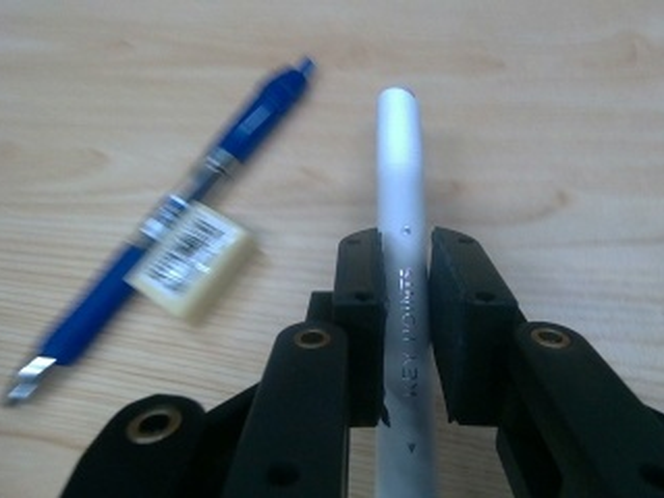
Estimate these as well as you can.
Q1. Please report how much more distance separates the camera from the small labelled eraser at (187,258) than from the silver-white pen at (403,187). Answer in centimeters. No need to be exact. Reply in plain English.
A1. Subtracting the depth of the silver-white pen at (403,187) from that of the small labelled eraser at (187,258) gives 2 centimeters.

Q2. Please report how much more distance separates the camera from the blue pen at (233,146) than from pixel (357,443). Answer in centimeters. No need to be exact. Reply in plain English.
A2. Subtracting the depth of pixel (357,443) from that of the blue pen at (233,146) gives 6 centimeters.

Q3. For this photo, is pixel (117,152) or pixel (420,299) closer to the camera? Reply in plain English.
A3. Between pixel (117,152) and pixel (420,299), the one more in the foreground is pixel (420,299).

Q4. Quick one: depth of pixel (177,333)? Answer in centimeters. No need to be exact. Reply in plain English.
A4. The camera sees pixel (177,333) at a depth of 14 centimeters.

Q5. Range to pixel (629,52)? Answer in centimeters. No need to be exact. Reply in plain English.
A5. From the viewpoint of this photo, pixel (629,52) is 16 centimeters away.

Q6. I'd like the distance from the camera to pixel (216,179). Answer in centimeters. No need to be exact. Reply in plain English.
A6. In this image, the depth of pixel (216,179) is roughly 15 centimeters.

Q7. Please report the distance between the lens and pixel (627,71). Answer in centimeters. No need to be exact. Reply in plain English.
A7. The estimated depth of pixel (627,71) from the camera is 15 centimeters.

